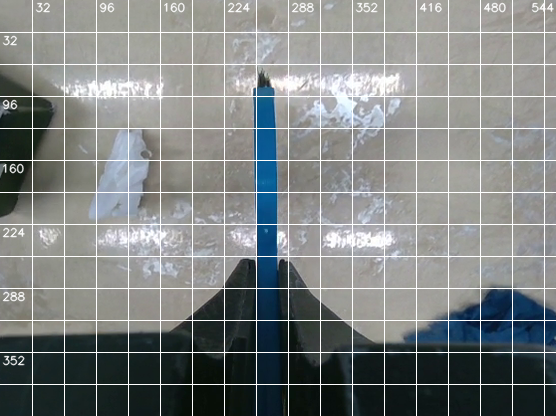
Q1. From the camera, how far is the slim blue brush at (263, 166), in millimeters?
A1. 136

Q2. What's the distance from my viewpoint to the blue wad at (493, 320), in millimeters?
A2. 296

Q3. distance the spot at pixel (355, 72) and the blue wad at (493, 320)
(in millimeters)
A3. 213

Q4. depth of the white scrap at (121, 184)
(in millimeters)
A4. 284

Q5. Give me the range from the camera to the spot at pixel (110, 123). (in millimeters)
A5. 292

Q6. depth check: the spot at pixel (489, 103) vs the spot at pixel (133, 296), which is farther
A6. spot at pixel (133, 296)

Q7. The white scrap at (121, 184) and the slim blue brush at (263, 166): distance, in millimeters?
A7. 184

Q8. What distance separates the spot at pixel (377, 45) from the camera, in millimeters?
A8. 270

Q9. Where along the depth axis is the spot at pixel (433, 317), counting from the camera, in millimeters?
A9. 312

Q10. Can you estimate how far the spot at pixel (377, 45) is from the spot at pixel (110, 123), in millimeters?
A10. 200

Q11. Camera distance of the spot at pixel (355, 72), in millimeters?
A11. 274

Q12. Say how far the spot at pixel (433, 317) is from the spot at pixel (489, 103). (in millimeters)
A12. 167

